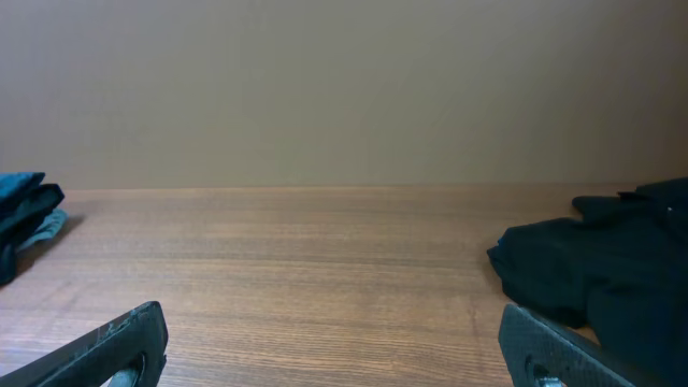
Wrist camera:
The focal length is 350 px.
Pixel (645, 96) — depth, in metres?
About 0.512m.

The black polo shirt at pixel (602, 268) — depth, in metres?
About 0.351m.

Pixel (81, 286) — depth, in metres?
About 0.419m.

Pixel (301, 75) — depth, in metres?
About 0.556m.

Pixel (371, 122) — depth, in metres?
About 0.579m.

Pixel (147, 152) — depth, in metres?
About 0.656m.

